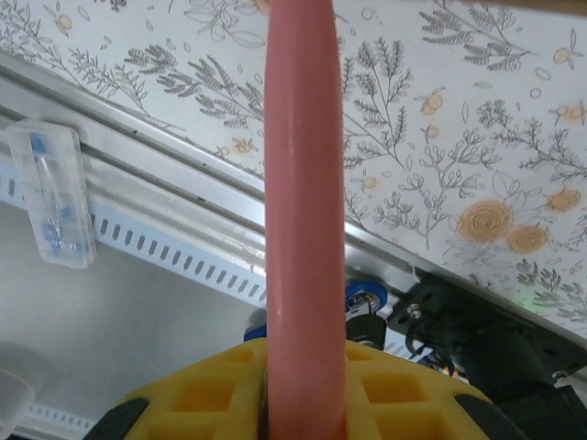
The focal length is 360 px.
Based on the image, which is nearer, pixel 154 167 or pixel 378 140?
pixel 378 140

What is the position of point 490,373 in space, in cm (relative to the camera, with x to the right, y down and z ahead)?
(15.9, 12.6, 29.0)

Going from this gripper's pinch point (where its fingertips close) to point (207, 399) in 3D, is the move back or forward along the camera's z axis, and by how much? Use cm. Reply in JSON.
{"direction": "back", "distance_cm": 2.2}

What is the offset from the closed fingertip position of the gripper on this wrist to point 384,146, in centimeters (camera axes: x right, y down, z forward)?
(6.1, -8.7, 15.6)

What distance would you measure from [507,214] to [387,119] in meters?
0.124

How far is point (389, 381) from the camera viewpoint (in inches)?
2.81

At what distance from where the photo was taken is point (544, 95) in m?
0.223

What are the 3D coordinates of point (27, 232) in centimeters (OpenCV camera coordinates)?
(-24.2, 1.1, 31.8)

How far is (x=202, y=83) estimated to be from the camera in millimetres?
235

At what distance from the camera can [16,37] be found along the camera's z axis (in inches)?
8.93

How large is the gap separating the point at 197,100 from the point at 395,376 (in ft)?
0.725

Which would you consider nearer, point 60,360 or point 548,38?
point 548,38

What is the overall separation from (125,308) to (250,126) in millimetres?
243

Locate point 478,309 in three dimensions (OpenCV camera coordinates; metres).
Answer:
(0.167, 0.082, 0.326)

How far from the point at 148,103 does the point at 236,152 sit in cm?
6.8

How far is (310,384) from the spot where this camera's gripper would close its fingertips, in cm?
3.9

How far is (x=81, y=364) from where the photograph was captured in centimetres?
43.0

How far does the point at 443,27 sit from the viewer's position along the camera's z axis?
206 mm

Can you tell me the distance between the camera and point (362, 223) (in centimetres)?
28.6

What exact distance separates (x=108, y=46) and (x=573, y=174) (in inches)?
12.85

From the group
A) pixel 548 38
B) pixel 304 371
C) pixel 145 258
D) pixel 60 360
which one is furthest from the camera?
pixel 60 360

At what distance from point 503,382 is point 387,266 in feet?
0.414

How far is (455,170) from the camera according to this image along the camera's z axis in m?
0.255

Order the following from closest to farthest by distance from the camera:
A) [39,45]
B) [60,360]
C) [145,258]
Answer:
[39,45], [145,258], [60,360]

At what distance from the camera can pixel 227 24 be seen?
21.4 cm

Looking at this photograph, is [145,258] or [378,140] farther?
[145,258]

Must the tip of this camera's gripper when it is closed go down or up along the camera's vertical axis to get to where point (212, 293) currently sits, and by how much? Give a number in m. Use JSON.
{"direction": "down", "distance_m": 0.036}
